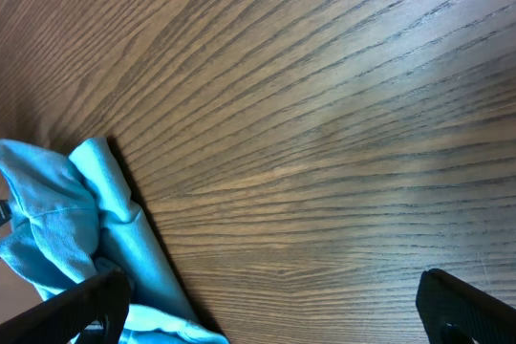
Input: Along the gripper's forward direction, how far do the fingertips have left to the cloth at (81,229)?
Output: 13.2 centimetres.
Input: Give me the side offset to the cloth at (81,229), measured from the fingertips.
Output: 15.5 centimetres to the left.
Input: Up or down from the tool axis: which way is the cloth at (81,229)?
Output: Down.
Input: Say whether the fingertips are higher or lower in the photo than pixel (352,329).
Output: Higher.
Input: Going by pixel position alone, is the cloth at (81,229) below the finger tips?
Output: No.
